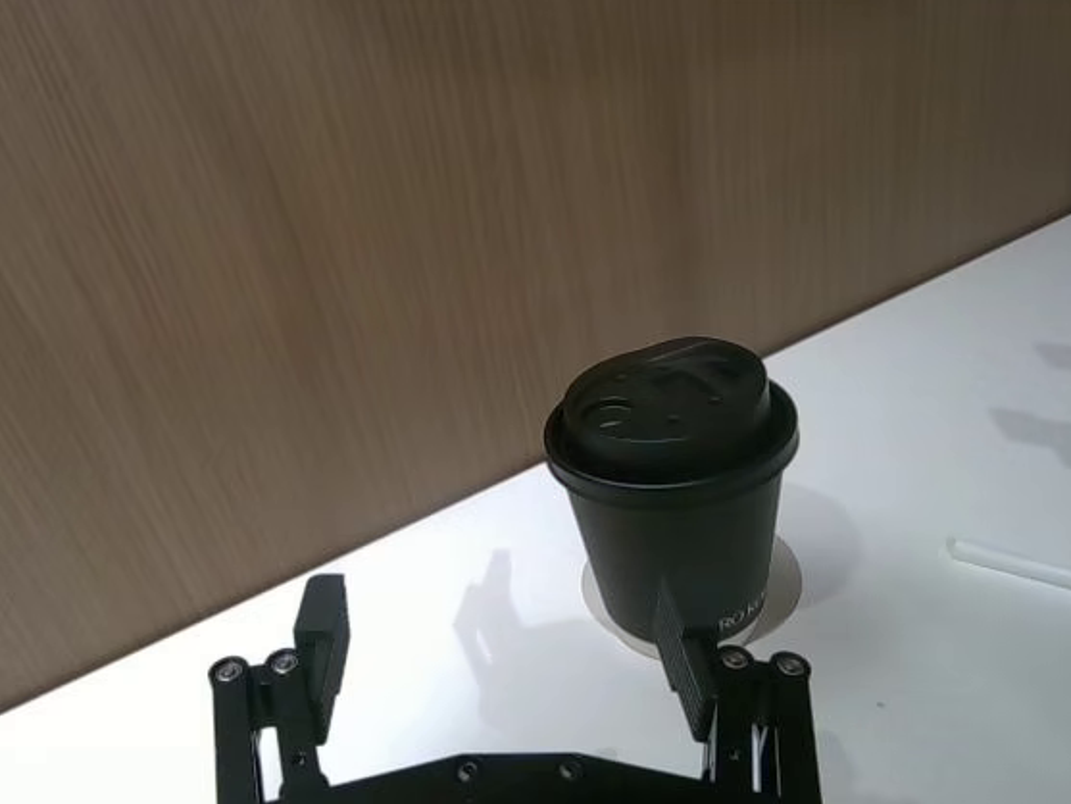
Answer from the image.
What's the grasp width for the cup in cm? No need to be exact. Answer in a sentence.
My estimate is 8 centimetres.
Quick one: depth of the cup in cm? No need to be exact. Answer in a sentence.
The cup sits about 24 centimetres away.
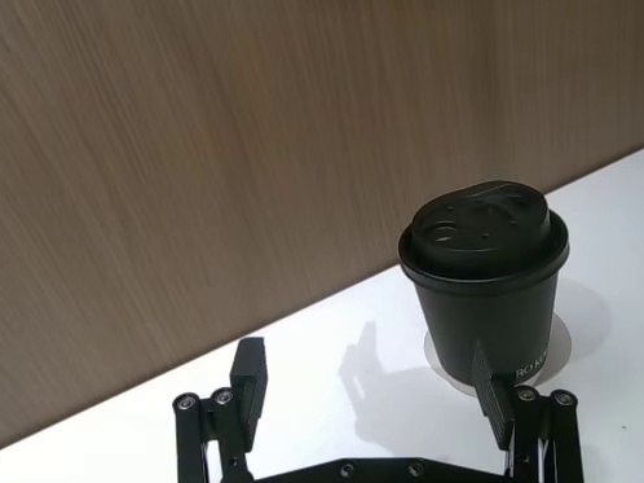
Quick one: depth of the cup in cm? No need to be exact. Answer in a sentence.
The cup sits about 24 centimetres away.
